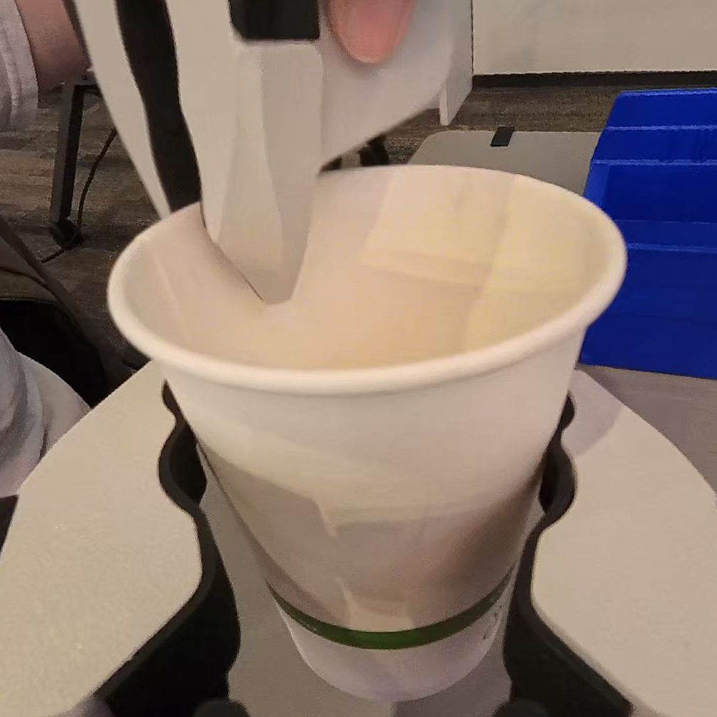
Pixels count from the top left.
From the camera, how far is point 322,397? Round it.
Around 7 centimeters.
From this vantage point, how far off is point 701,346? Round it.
Around 34 centimeters.
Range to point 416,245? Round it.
Around 14 centimeters.
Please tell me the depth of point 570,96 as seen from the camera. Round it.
Around 259 centimeters.
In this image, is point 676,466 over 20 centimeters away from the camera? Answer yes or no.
No.
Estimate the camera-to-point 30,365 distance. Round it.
Around 50 centimeters.
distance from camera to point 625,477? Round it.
Around 9 centimeters.
